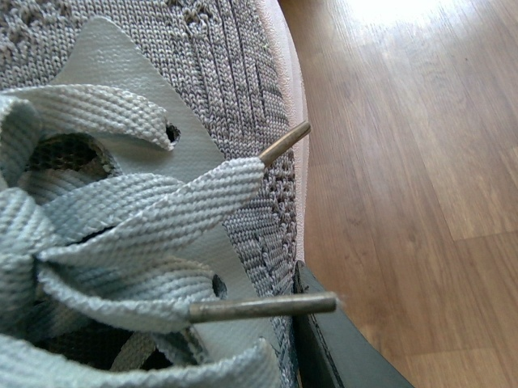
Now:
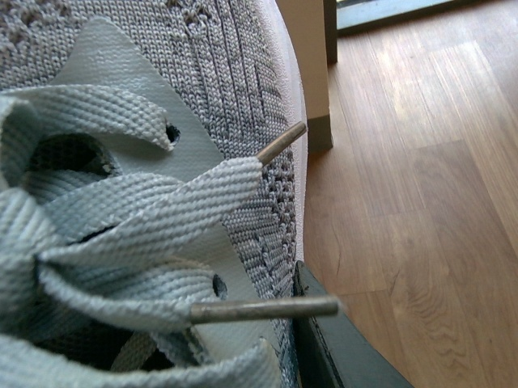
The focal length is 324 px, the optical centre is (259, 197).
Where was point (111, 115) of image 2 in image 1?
moved
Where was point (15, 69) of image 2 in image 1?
moved
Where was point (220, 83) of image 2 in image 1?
moved
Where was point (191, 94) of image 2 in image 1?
moved
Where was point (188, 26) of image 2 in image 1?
moved
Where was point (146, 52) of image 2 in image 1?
moved
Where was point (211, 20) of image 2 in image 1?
moved
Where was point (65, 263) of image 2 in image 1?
on the gripper
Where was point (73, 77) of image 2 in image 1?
moved
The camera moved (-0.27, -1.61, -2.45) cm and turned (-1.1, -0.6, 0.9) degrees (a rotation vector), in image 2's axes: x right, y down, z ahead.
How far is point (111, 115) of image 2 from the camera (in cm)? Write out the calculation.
In image 1: it moved, so can't triangulate
Depth by eye: about 6.6 cm
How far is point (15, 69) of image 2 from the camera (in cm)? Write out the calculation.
In image 1: it moved, so can't triangulate
Depth by eye: about 6.8 cm
